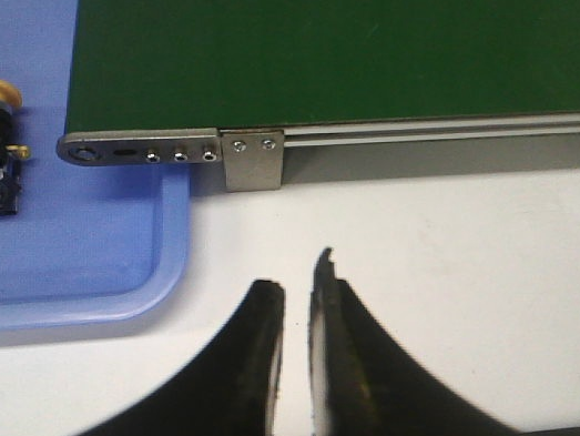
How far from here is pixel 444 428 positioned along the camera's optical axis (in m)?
0.065

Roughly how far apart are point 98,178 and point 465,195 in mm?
231

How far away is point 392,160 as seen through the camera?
355 millimetres

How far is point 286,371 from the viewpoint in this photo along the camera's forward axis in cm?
30.2

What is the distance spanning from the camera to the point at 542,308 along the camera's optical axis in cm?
32.1

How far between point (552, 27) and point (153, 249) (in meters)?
0.268

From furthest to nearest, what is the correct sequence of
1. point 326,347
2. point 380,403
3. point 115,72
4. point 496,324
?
point 496,324
point 115,72
point 326,347
point 380,403

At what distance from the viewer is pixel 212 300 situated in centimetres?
31.4

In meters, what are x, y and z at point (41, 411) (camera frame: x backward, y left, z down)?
(-0.288, 0.126, 0.098)

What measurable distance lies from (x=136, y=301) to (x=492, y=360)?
0.197 metres

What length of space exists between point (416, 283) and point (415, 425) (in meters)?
0.265

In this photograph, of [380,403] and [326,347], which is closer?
[380,403]

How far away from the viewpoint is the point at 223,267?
32.1 cm

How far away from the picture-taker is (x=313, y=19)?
0.310 m

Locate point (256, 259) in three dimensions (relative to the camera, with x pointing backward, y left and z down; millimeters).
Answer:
(-325, 20, 24)

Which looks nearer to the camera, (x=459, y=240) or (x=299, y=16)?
(x=299, y=16)

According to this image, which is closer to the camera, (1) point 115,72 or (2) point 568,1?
(1) point 115,72

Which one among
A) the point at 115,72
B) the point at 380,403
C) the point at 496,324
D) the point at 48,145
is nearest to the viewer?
the point at 380,403

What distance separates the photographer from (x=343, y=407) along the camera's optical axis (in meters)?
0.081

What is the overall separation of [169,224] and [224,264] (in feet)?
0.137

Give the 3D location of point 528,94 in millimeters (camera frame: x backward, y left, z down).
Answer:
(-296, -132, -68)

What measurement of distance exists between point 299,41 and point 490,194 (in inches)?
6.17

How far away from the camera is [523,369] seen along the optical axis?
1.006 feet
